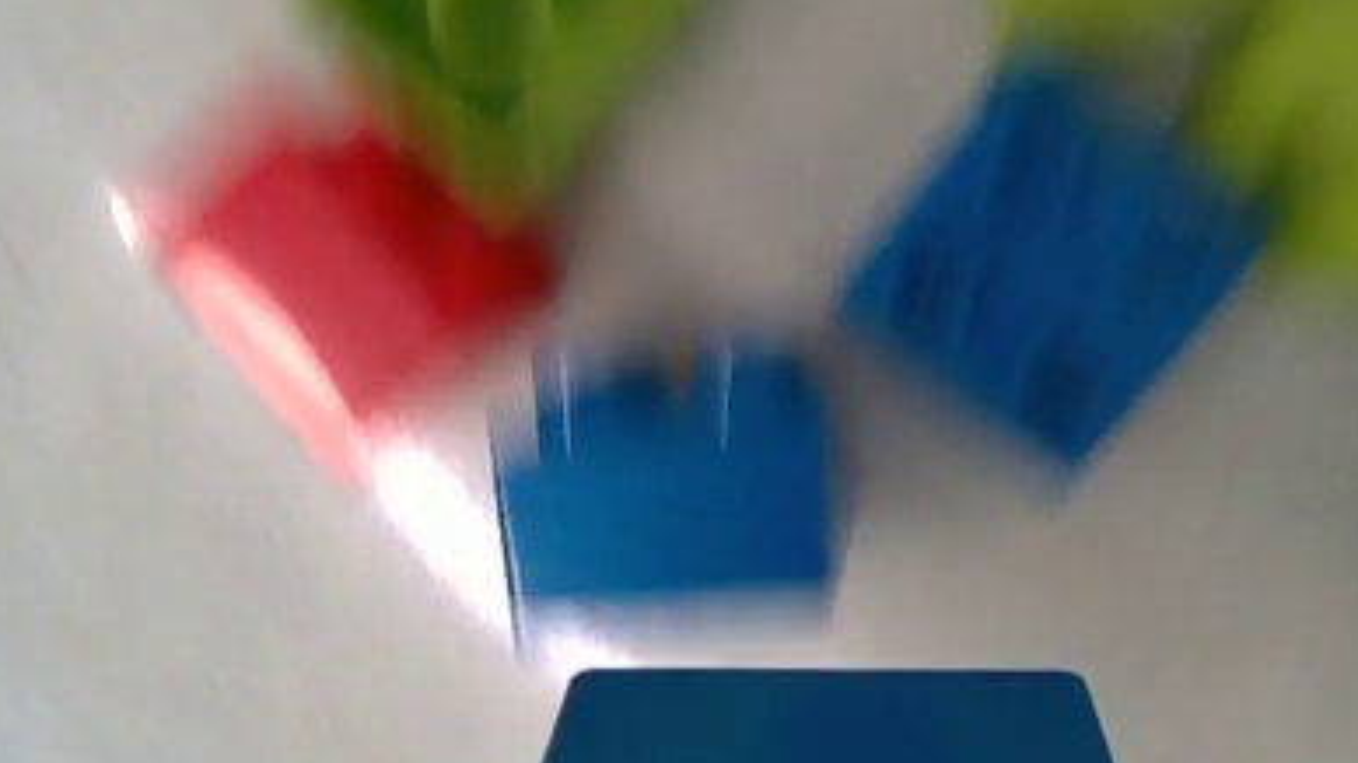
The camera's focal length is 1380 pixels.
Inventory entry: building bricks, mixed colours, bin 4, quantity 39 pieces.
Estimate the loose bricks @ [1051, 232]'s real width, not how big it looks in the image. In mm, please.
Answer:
29 millimetres
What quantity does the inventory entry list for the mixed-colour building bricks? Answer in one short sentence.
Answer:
The entry lists 39 pieces.
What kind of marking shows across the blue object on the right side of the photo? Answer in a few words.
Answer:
Blurry darker streaks
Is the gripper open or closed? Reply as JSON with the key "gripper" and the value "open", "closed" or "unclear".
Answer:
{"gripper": "unclear"}
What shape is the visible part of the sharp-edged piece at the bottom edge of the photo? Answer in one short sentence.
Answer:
It looks like a trapezoid with rounded upper corners.
